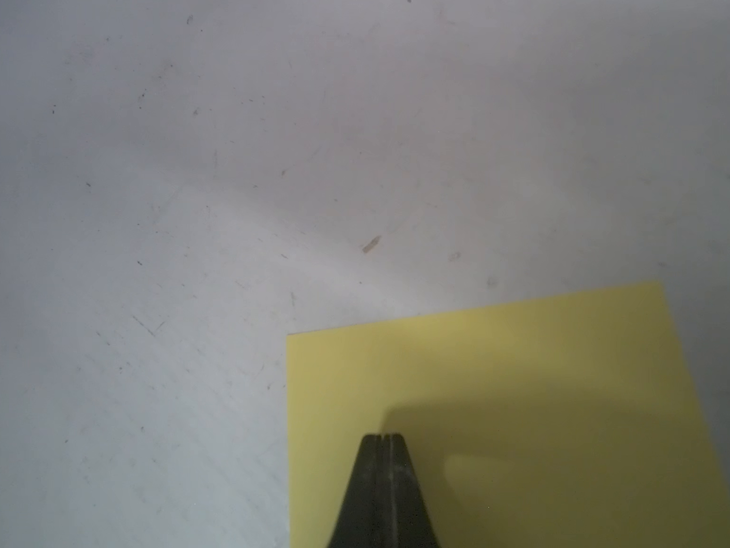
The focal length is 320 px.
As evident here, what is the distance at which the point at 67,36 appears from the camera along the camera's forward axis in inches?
7.95

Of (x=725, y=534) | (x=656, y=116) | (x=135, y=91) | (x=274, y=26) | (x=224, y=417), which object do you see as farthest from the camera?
(x=135, y=91)

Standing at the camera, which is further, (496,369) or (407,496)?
(496,369)

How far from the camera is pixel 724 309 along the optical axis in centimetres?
7.6

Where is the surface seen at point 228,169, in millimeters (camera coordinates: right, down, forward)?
(-58, -42, 138)

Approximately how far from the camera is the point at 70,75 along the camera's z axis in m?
0.192

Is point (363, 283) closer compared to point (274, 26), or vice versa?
point (363, 283)

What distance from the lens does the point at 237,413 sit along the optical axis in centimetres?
11.4

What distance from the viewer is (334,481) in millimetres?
100

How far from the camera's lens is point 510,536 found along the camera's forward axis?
8.3 centimetres

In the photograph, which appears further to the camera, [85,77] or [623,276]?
[85,77]

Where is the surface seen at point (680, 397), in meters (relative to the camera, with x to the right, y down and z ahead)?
(0.079, 0.029, 0.075)

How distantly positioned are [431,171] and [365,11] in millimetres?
77

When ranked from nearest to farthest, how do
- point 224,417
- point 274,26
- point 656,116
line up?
point 656,116 → point 224,417 → point 274,26

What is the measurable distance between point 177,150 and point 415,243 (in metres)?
0.120

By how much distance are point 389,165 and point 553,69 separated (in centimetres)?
6.2

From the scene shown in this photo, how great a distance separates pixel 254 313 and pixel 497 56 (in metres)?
0.123

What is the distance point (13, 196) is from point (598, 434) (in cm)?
28.4

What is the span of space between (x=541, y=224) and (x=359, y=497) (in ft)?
0.278

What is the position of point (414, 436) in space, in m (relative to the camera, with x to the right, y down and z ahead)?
(0.015, 0.045, 0.095)

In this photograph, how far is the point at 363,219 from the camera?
0.113 metres

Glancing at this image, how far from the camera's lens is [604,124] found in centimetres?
9.5

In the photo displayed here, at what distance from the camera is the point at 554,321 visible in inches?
3.47
